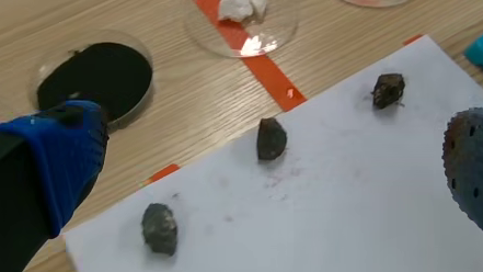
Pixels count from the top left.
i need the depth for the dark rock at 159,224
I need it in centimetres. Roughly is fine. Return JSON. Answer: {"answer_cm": 24}
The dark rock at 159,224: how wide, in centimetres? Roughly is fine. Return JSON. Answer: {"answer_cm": 2}
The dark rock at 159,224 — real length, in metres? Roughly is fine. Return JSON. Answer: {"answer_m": 0.03}
